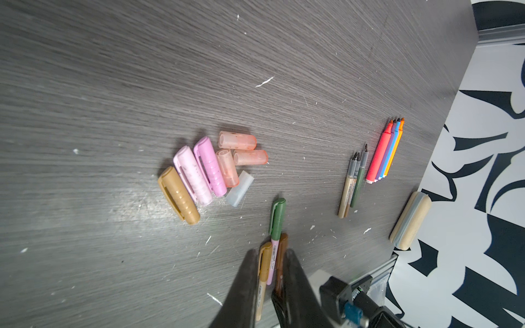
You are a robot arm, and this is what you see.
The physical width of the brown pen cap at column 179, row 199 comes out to 1.9 cm.
